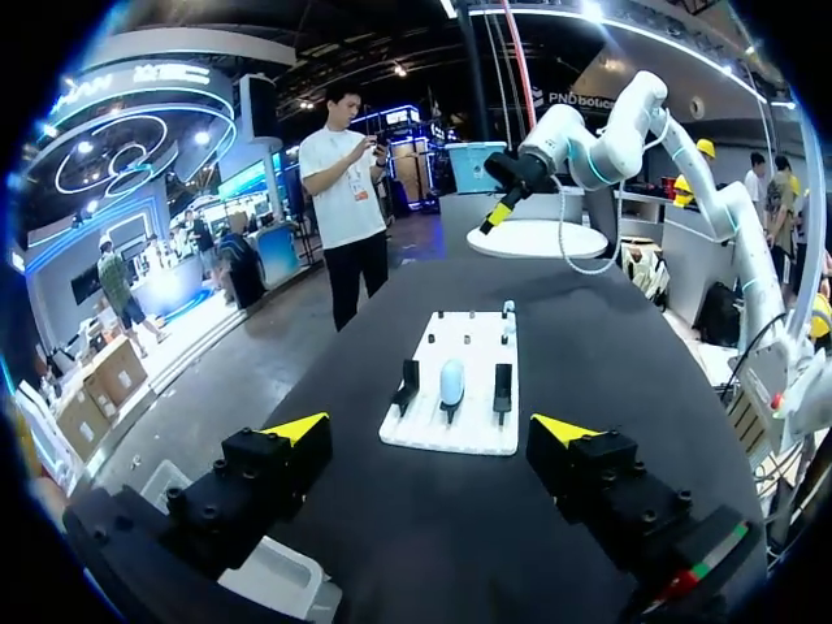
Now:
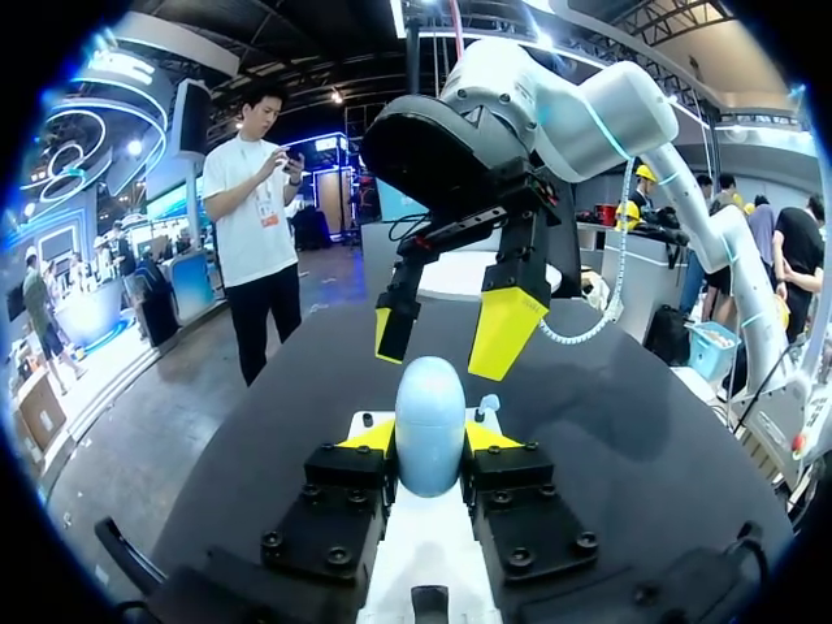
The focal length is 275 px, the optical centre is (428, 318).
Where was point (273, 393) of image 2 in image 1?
[382, 308]
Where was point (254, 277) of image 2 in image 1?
[350, 240]
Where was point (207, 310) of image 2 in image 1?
[292, 275]
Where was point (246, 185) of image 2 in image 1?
[339, 166]
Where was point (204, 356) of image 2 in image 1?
[293, 313]
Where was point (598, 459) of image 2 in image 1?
[573, 347]
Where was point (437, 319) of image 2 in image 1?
[494, 268]
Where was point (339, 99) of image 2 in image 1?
[403, 72]
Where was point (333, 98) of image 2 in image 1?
[396, 71]
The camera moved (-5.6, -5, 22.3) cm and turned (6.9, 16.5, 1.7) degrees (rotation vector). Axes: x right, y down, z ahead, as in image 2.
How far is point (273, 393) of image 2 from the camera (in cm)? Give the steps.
Same point in image 1: (382, 308)
Lens distortion: too large to triangulate
Depth ≈ 32.4 cm
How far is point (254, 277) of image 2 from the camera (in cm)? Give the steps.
Same point in image 1: (350, 240)
Lens distortion: too large to triangulate
Depth ≈ 90.0 cm
